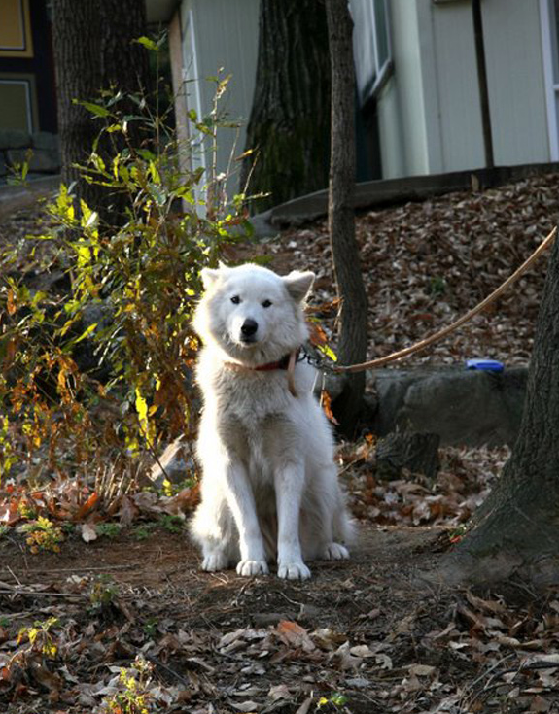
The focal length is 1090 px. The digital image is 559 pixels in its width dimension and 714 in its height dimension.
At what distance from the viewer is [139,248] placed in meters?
6.43

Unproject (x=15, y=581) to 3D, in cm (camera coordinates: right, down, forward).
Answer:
(-127, 108, 526)

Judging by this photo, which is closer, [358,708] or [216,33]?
[358,708]

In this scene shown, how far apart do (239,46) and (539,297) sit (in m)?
8.03

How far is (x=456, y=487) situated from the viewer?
8.10 m

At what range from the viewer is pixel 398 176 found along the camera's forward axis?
624 inches

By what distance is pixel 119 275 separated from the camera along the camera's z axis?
21.5 ft

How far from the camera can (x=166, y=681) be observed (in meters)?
4.16

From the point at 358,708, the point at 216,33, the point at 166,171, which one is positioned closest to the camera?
the point at 358,708

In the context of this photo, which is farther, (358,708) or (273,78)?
(273,78)

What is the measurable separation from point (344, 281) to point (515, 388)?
2.05m

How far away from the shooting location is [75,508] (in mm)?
6366

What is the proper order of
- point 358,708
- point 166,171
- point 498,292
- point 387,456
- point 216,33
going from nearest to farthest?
point 358,708 < point 498,292 < point 166,171 < point 387,456 < point 216,33

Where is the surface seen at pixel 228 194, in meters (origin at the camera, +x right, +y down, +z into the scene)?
(-0.76, -2.43, 16.37)

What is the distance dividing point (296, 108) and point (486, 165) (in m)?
2.65

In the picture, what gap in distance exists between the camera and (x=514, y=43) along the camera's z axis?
1373 centimetres

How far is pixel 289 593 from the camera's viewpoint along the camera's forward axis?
16.4ft

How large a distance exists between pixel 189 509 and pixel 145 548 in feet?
2.39

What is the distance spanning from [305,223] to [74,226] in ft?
22.7

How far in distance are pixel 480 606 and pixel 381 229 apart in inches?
335

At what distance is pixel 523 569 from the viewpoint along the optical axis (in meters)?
4.79

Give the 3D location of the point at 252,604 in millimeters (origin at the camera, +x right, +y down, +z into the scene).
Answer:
(-121, 1104, 4865)
